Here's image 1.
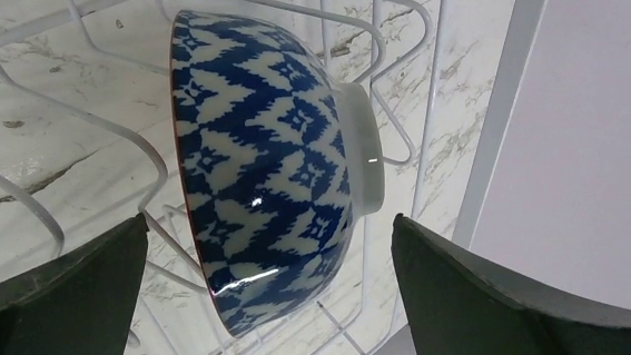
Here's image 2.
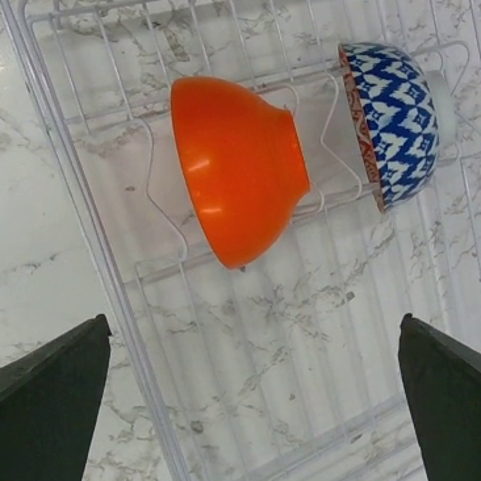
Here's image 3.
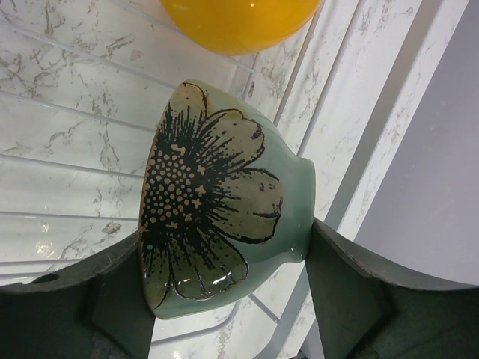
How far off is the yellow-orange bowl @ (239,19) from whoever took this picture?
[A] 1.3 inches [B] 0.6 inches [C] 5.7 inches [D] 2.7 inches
C
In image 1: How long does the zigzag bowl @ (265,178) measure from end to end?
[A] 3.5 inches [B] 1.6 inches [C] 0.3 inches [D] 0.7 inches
A
